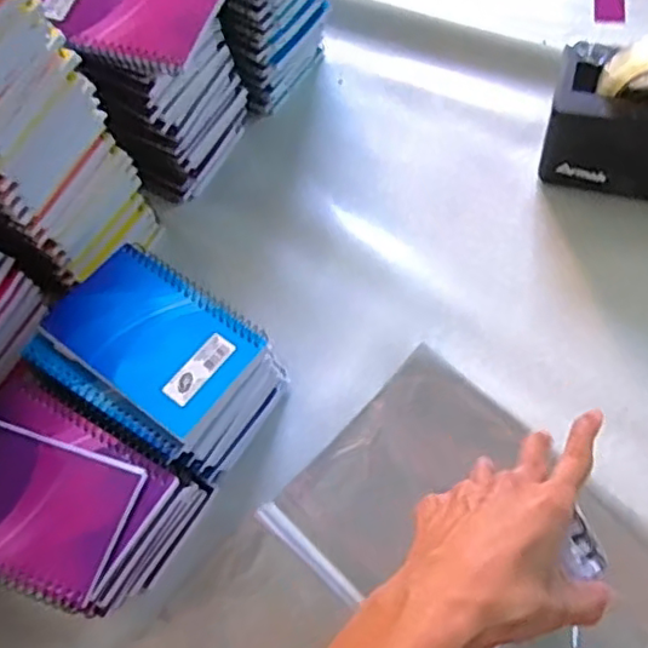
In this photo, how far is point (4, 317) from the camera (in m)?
0.535

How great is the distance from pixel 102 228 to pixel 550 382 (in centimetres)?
36.3

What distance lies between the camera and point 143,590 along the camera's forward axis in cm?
49.3

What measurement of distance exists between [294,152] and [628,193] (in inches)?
11.63

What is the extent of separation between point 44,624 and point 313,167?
0.414 meters

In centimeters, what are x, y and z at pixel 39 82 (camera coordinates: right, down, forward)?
(-16.4, -14.0, 43.8)

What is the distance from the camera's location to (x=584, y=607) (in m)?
0.320

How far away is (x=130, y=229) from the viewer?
595 millimetres

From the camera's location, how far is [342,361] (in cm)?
55.6

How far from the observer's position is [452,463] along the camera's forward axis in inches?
19.73

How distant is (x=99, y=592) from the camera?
0.431m

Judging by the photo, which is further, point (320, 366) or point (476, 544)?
point (320, 366)

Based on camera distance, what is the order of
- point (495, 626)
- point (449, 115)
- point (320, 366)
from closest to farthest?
point (495, 626) < point (320, 366) < point (449, 115)

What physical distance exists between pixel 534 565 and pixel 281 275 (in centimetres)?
35.0

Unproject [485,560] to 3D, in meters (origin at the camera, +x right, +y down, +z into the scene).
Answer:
(0.068, 0.100, 0.290)

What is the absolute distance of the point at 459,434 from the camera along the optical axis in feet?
1.671

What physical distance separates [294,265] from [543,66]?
29.4 centimetres

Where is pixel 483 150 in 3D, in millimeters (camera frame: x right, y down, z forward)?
(143, -154, 619)

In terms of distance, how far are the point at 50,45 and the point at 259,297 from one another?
0.227 metres

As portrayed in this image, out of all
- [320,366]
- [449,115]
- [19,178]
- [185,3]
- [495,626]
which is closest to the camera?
[495,626]

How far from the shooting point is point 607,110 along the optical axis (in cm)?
50.9

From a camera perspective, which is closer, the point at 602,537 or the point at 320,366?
the point at 602,537

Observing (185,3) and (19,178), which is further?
(185,3)
